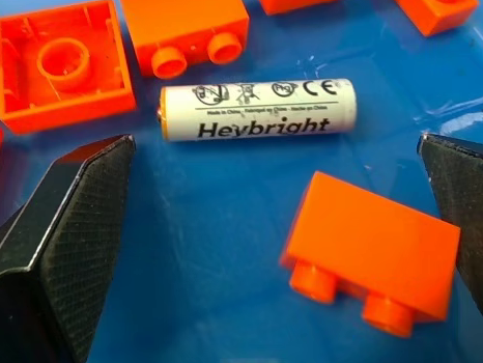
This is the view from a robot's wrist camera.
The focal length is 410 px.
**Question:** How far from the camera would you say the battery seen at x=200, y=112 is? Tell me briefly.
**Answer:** About 10.1 centimeters.

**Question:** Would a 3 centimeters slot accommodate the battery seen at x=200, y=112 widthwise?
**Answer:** Yes.

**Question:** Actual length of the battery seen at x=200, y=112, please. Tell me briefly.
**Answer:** Around 5.0 centimeters long.

